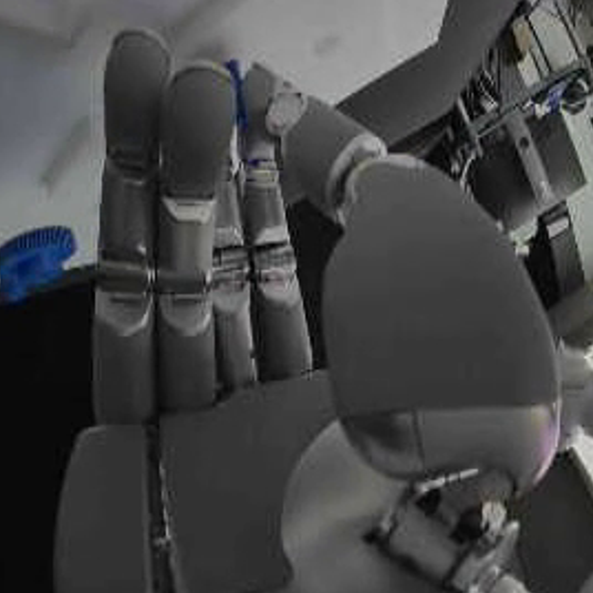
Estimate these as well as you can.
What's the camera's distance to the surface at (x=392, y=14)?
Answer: 12.3 centimetres
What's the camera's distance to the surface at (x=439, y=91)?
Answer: 34.7 centimetres
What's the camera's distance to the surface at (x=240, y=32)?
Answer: 9.2 centimetres
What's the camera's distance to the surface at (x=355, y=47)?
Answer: 14.3 centimetres
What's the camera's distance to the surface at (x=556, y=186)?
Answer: 96.2 centimetres
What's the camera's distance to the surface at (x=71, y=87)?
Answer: 7.7 centimetres
